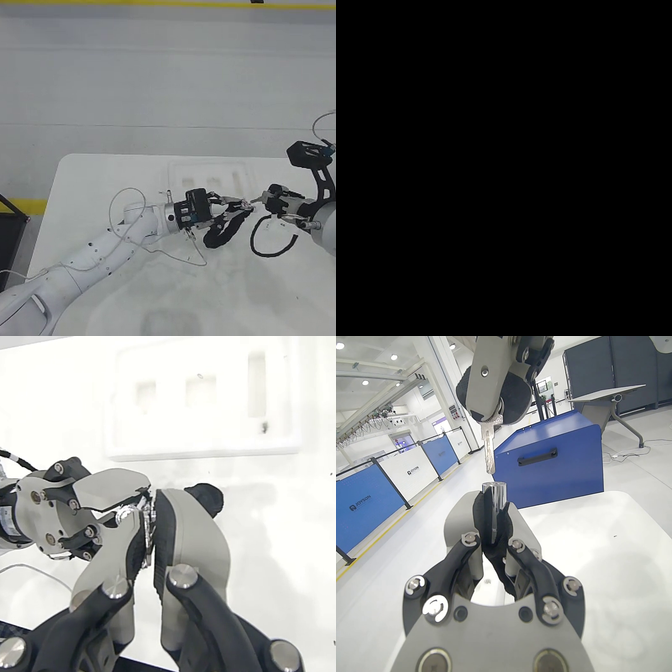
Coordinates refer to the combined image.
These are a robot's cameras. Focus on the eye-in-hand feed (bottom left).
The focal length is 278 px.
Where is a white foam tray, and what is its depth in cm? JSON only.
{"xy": [201, 447], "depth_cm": 42.1}
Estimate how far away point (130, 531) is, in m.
0.11
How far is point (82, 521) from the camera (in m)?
0.24
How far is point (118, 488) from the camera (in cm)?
19.8
